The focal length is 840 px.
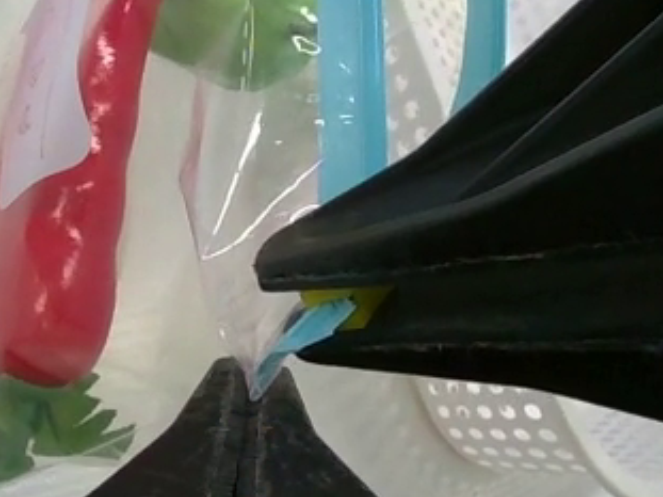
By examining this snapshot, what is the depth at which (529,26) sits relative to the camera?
1.717ft

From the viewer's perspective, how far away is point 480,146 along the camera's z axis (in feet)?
0.38

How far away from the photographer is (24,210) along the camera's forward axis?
6.93 inches

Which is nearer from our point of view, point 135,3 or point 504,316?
point 504,316

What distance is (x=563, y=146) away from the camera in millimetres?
101

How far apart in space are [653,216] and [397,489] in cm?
28.7

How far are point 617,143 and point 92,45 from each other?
13.0 cm

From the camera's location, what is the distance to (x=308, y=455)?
9.9 centimetres

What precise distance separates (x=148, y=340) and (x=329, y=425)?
0.293ft

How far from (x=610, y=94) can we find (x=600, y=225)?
0.02 metres

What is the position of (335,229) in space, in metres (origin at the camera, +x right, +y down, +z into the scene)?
(0.000, -0.003, 0.118)

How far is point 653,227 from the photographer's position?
9.0cm

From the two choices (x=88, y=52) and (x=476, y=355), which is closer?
(x=476, y=355)

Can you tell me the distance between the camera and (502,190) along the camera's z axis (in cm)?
10.0

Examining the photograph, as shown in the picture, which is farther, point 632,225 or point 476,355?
point 476,355

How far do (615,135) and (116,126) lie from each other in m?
0.12

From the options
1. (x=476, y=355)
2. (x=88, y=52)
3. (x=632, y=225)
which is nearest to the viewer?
(x=632, y=225)

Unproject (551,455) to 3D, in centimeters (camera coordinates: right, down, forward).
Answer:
(8.6, 8.2, 33.1)

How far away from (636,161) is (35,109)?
0.14 meters

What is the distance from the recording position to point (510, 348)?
10.9 cm

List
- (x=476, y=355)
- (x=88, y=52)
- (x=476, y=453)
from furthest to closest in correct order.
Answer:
1. (x=476, y=453)
2. (x=88, y=52)
3. (x=476, y=355)

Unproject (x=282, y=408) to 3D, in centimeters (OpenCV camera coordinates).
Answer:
(-0.7, 2.3, 11.7)

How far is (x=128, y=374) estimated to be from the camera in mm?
286
